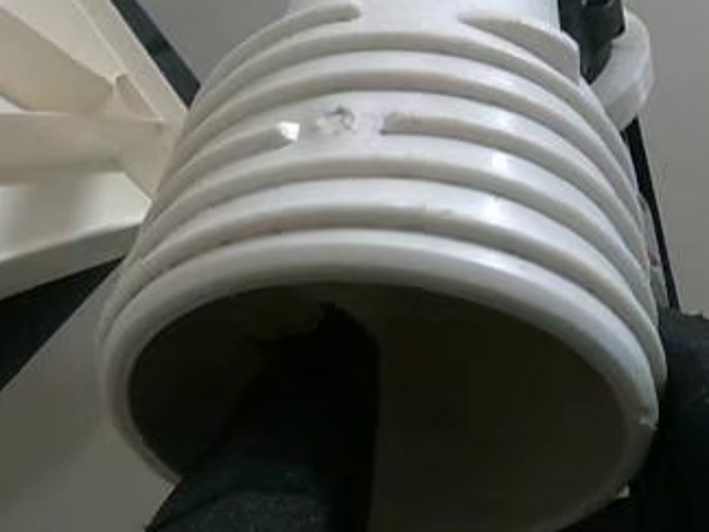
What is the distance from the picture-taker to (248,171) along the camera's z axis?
71mm

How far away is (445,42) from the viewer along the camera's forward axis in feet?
0.26

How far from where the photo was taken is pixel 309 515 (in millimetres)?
63

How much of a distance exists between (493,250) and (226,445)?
0.03 m

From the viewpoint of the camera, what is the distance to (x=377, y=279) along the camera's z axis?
6.4cm

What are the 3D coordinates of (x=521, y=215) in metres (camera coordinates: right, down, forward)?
(0.013, -0.004, 0.069)

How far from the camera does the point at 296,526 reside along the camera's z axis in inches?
2.46

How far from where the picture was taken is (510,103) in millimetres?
77

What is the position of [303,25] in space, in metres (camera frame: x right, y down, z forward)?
(-0.005, -0.023, 0.086)

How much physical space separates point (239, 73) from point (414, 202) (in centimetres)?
2.6

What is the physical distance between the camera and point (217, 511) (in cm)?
6.4

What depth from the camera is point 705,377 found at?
2.90 inches

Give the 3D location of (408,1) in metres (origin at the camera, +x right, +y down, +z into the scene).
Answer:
(0.005, -0.026, 0.085)

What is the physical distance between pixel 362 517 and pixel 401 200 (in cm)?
2.8

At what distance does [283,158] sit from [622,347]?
0.102 ft

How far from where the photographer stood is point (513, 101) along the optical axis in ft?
0.25
